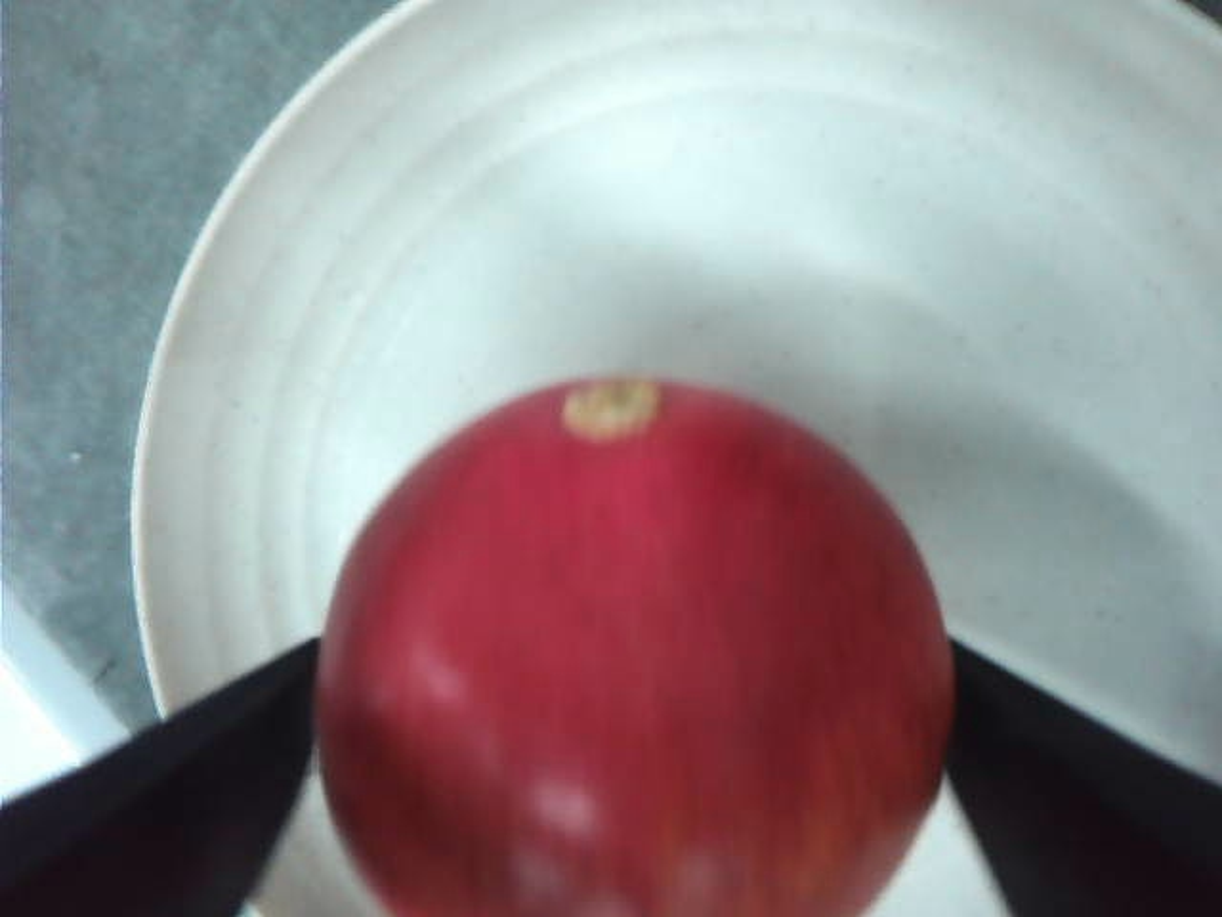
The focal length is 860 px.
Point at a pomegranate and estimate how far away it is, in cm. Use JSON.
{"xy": [631, 652], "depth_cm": 8.0}
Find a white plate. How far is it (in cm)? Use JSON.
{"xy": [917, 230], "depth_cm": 12.9}
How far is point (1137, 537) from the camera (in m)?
0.126
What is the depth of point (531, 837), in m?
0.077
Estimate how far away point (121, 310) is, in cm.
18.3
